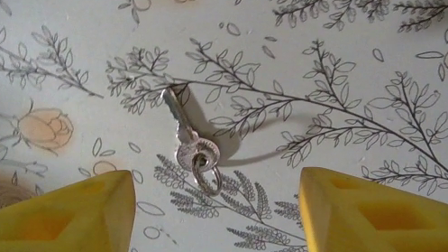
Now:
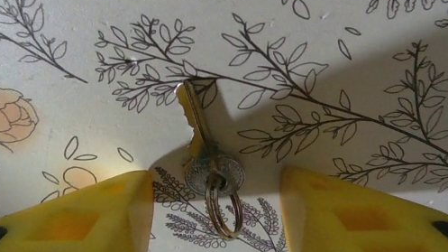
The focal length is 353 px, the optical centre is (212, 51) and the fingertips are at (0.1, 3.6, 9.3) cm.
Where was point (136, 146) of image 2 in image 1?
[141, 140]
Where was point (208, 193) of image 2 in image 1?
[194, 169]
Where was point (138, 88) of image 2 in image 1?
[137, 97]
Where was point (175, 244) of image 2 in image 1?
[180, 217]
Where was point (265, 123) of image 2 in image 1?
[227, 111]
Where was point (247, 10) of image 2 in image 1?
[199, 35]
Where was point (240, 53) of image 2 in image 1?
[200, 64]
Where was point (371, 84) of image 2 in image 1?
[293, 73]
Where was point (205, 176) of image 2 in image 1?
[192, 157]
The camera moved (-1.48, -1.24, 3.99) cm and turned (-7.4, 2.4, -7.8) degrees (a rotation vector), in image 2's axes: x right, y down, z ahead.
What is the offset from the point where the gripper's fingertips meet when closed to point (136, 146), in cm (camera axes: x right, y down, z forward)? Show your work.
In image 1: (141, 140)
Lens distortion: small
Corrected for the turn = (141, 140) rotated by (7.4, -2.4, 7.8) degrees = (119, 82)
Shift in y = 82 - 146 = -64 px
Pixels from centre = 82 - 51 = 31 px
Depth = (focal length * move down - pixels from centre * move ahead) / shift = (353 * (-1.24) - 31 * 3.99) / (-64) = (-437.72 - 123.69) / (-64) = -561.41 / (-64) = 8.8 cm
Right of the camera = (x - centre x) * depth / focal length = (136 - 212) * 8.8 / 353 = -1.9 cm
Down from the camera = (y - centre y) * depth / focal length = (146 - 51) * 8.8 / 353 = 2.4 cm
From the fingertips = (right, down, depth) - fingertips = (-1.9, 2.4, 8.8) - (0.1, 3.6, 9.3) = (-2.0, -1.2, -0.5) cm
Between the fingers? maybe
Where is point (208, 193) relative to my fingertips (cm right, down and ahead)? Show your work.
In image 1: (194, 169)
Lens distortion: small
Corrected for the turn = (194, 169) rotated by (7.4, -2.4, 7.8) degrees = (168, 116)
Shift in y = 116 - 193 = -77 px
Pixels from centre = 116 - 51 = 65 px
Depth = (focal length * move down - pixels from centre * move ahead) / shift = (353 * (-1.24) - 65 * 3.99) / (-77) = (-437.72 - 259.35) / (-77) = -697.07 / (-77) = 9.1 cm
Right of the camera = (x - centre x) * depth / focal length = (208 - 212) * 9.1 / 353 = -0.1 cm
Down from the camera = (y - centre y) * depth / focal length = (193 - 51) * 9.1 / 353 = 3.7 cm
From the fingertips = (right, down, depth) - fingertips = (-0.1, 3.7, 9.1) - (0.1, 3.6, 9.3) = (-0.2, 0.1, -0.2) cm
Between the fingers? yes
